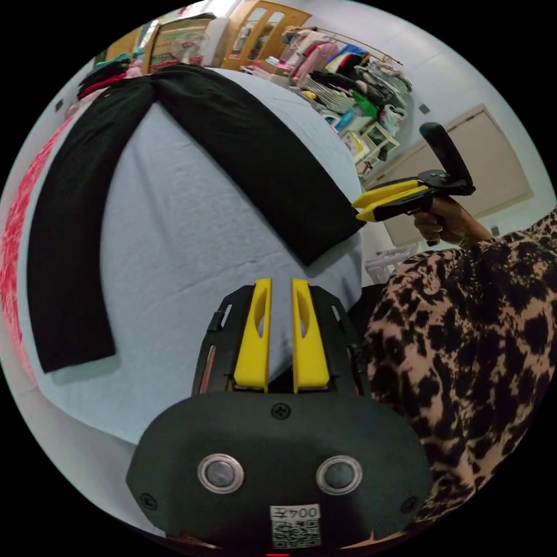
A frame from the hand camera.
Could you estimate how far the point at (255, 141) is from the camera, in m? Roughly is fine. 0.22 m.
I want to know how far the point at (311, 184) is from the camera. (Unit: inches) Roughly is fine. Estimated at 10 in.
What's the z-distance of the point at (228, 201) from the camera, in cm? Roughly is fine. Its depth is about 20 cm.
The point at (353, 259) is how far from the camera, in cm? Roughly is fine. Roughly 28 cm.
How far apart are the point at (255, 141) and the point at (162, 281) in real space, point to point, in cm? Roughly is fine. Looks like 26 cm.
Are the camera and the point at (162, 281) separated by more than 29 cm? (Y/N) N.
